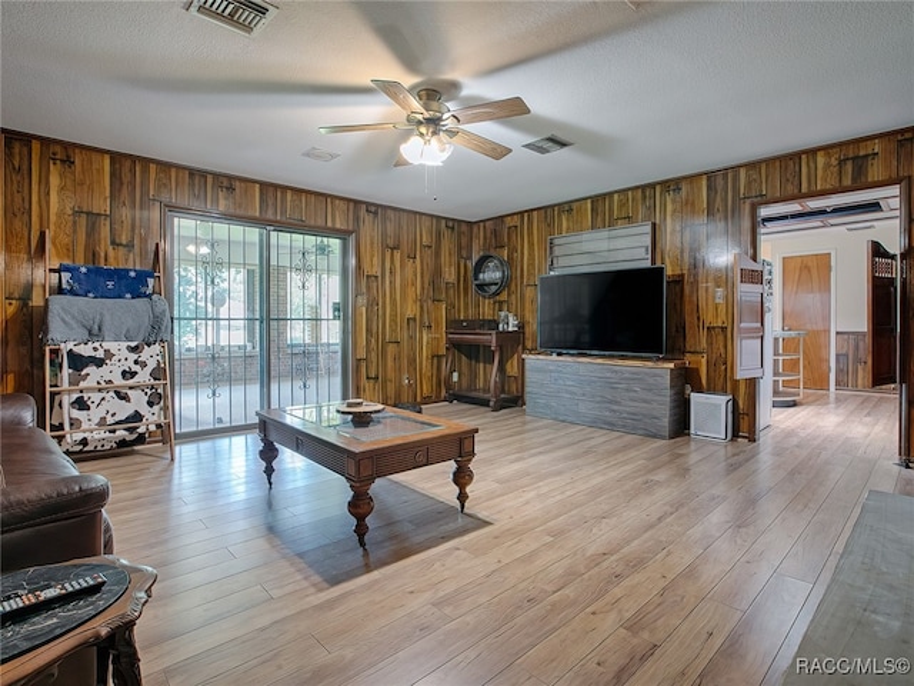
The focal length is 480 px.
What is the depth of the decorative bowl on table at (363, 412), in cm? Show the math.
Edge pixels: (340, 404), (381, 413)
Real size ≈ 24.9 cm
Size in pixels = √((381 − 340)² + (413 − 404)²) = 42 px
Depth = focal length × real size / size in pixels = 480 × 24.9 / 42 = 284.6 cm
